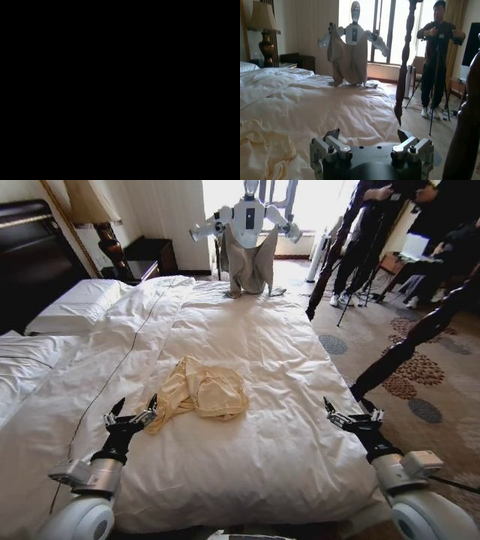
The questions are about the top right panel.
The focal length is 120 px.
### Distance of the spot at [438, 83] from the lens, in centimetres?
233 cm

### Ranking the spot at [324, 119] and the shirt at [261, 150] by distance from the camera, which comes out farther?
the spot at [324, 119]

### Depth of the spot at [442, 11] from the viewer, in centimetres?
213 cm

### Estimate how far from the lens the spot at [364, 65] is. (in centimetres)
142 cm

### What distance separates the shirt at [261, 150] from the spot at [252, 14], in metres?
2.20 m

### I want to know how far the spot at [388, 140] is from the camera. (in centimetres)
64 cm

